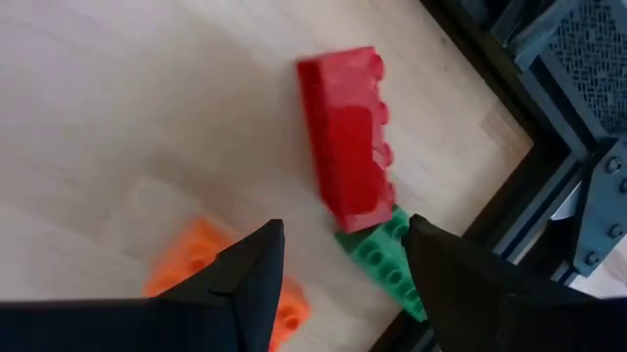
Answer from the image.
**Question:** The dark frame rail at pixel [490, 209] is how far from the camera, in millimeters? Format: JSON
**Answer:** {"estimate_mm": 173}

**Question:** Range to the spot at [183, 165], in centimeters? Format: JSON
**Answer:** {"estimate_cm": 12}

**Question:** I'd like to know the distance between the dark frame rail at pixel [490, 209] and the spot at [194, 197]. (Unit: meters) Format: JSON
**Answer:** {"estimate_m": 0.15}

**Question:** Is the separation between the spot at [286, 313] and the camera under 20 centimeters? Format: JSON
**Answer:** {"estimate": true}

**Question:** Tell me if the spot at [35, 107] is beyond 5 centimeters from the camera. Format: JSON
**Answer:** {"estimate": true}

